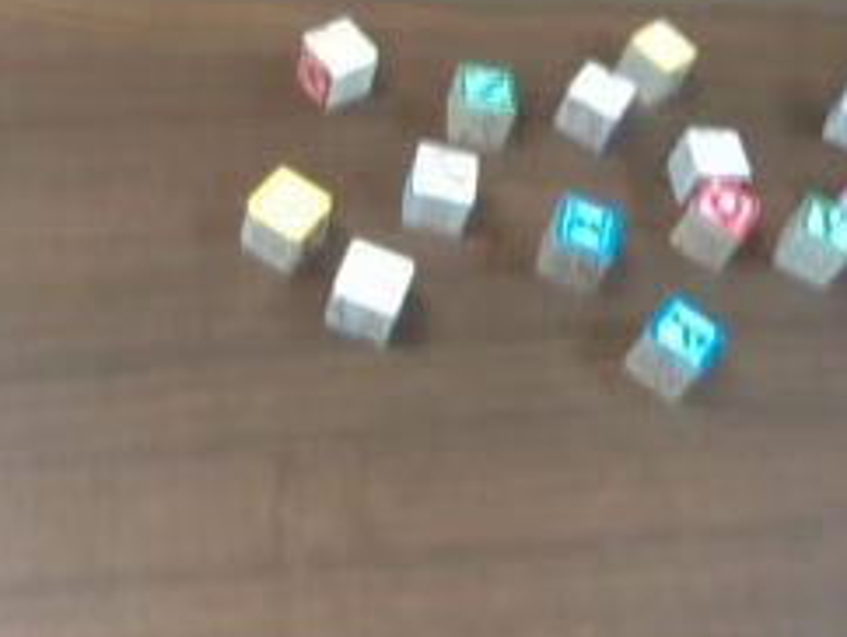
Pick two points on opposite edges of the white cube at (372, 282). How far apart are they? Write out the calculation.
True size ~ 4.3 cm
Opposite edges: (354, 338), (384, 249)
Apparent size = sqrt((384 - 354)**2 + (338 - 249)**2) = 94 px
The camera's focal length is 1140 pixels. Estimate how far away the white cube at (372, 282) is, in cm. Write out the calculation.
Depth = focal length * true size / apparent size = 1140 * 4.3 / 94 = 52.1 cm
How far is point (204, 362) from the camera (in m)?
0.49
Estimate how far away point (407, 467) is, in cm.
48.1
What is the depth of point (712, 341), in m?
0.51
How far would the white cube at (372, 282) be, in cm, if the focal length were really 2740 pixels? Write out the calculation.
Depth = focal length * true size / apparent size = 2740 * 4.3 / 94 = 125.3 cm
